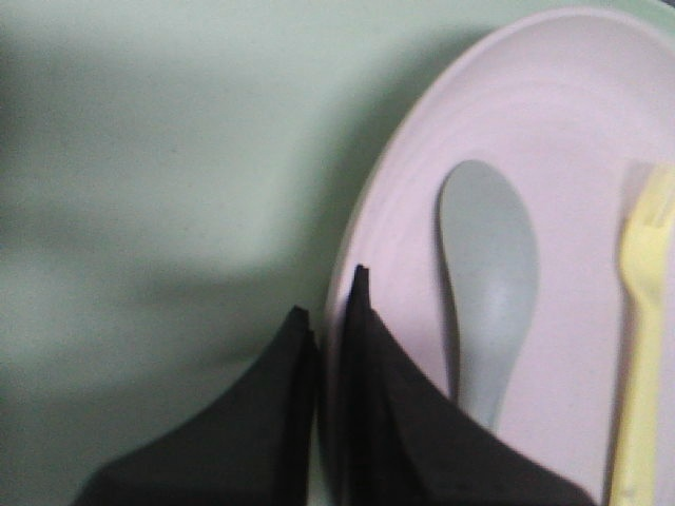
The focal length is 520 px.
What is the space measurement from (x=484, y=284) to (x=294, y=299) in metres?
0.07

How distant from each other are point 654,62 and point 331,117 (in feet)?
0.44

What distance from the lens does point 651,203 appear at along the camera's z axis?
223 millimetres

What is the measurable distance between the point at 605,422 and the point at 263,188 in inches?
6.27

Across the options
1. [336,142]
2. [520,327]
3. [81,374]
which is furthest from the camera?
[520,327]

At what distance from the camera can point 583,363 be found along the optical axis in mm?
199

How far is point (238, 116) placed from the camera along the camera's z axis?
14.0 centimetres

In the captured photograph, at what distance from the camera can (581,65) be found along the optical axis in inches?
7.51

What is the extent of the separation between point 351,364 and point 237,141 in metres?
0.07

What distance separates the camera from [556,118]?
197 millimetres

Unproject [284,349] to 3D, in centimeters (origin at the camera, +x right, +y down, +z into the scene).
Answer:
(-1.1, 2.3, 10.1)

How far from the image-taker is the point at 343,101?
0.16 metres

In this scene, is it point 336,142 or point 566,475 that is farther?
point 566,475

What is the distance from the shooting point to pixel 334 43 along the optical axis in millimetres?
159

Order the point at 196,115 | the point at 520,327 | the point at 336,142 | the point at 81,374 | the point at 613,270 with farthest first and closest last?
the point at 613,270
the point at 520,327
the point at 336,142
the point at 196,115
the point at 81,374

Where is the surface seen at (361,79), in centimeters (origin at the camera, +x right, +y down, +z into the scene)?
(0.7, -4.7, 16.4)

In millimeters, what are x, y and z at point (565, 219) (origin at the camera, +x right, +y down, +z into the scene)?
(88, -4, 201)

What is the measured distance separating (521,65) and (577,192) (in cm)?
5.8

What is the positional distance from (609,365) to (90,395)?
0.18m

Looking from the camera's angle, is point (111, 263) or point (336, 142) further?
point (336, 142)

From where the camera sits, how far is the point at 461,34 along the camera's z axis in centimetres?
19.1

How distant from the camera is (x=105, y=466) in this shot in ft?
0.20
